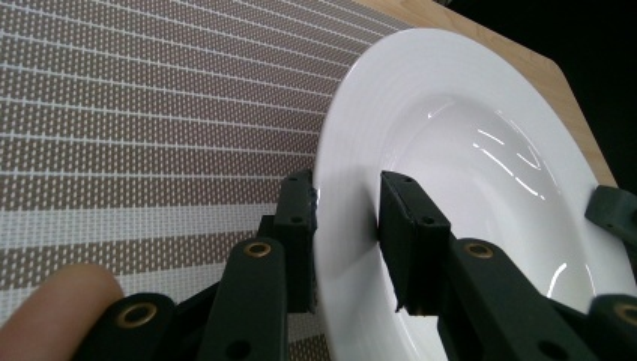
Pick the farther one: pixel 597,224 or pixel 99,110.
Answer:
Pixel 597,224 is further away.
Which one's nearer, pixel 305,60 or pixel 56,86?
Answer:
That's pixel 56,86.
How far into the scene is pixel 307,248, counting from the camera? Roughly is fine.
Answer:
Roughly 3 inches from the viewpoint.
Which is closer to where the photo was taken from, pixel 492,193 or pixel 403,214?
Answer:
Pixel 403,214 is in front.
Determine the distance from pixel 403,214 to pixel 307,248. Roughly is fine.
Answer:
It's about 1 inch.
